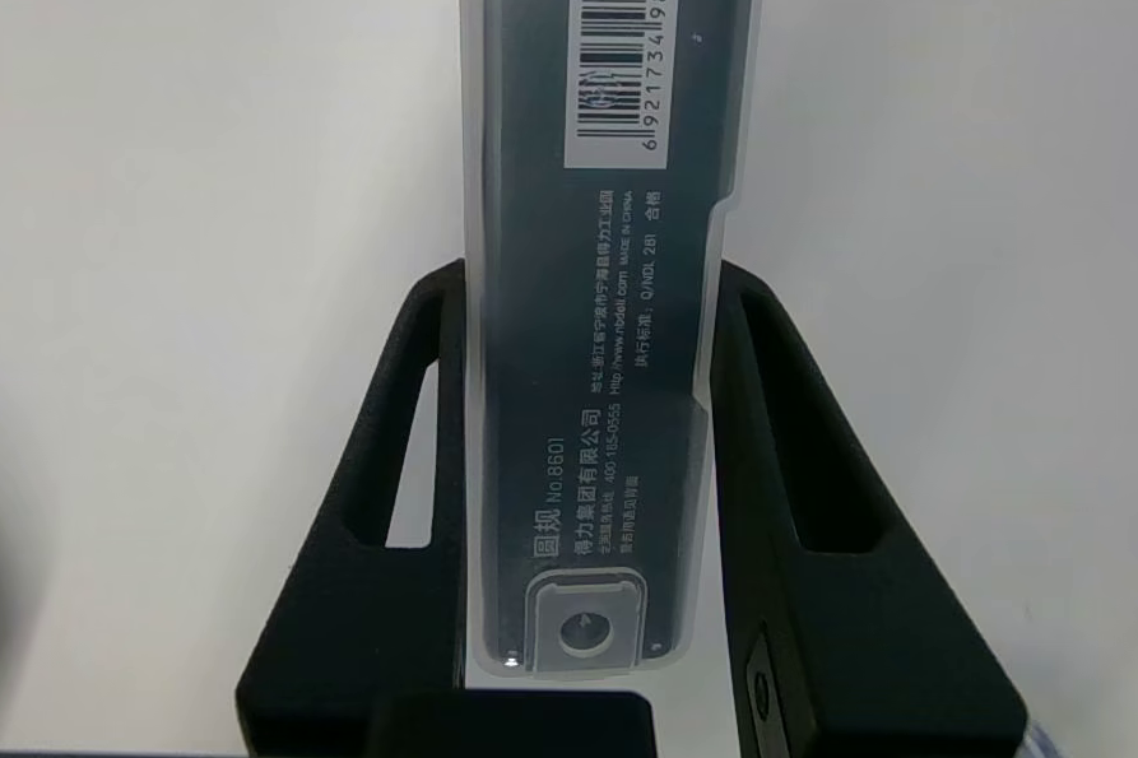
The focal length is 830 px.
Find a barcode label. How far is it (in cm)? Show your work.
Location: (623, 133)
Edge pixels: (569, 15), (676, 20)
Span in the image = sqrt((676 - 569)^2 + (20 - 15)^2) = 107 px
Real span: about 1.3 cm
Depth = focal length * real span / span in the image = 830 * 1.3 / 107 = 10.1 cm
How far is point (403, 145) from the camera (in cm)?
17.5
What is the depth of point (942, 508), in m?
0.18
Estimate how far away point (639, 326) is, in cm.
11.8
